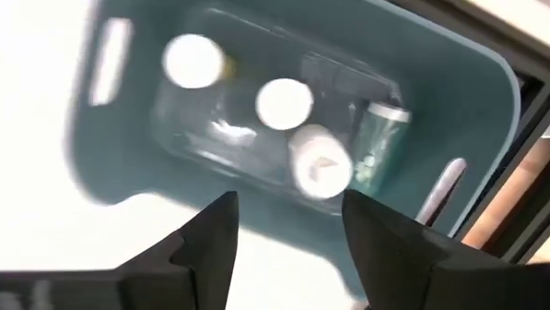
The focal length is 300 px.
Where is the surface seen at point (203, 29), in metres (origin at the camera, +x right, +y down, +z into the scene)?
(-0.050, -0.088, 0.209)

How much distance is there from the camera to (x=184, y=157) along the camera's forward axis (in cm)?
23.4

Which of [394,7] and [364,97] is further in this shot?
[364,97]

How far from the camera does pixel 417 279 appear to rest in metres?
0.068

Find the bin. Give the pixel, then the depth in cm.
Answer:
[122,148], 18.5 cm

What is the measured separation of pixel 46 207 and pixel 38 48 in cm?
13.1

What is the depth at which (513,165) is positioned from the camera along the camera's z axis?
21.2cm

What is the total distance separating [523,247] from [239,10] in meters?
0.271

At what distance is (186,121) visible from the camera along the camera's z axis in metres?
0.227

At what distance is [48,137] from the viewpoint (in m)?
0.237

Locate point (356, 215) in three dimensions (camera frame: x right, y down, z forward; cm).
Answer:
(2.7, 2.0, 9.9)

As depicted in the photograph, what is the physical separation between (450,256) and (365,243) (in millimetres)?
31

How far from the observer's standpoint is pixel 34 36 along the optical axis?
21.8 cm

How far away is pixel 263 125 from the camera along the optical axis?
0.226 metres

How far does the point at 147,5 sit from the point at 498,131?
0.193 metres

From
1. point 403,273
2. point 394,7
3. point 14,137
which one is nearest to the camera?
point 403,273

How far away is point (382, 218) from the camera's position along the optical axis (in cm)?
8.5

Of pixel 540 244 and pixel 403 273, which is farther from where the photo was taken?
pixel 540 244
